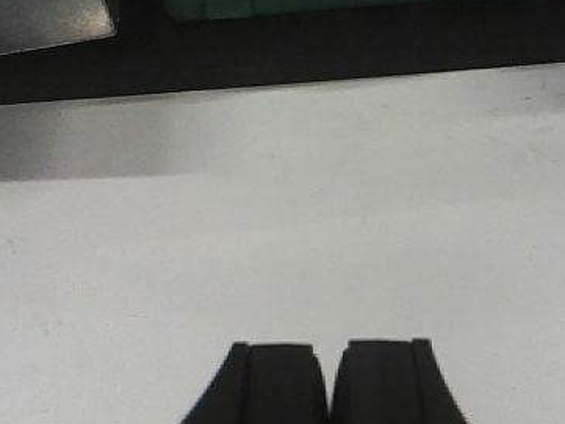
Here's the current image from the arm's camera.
> Distance to the spot at pixel (277, 174) exceeds distance to the spot at pixel (163, 348) by how much?
104 millimeters
> Let me know the depth of the spot at pixel (32, 201).
542 millimeters
> hey which is further back, the spot at pixel (428, 130) or the spot at pixel (542, 246)
The spot at pixel (428, 130)
> Work out how far the spot at pixel (390, 294) is from the camera's viewpoint.
476 millimeters
> I'd like the distance from the camera to the spot at pixel (35, 179).
558 millimeters
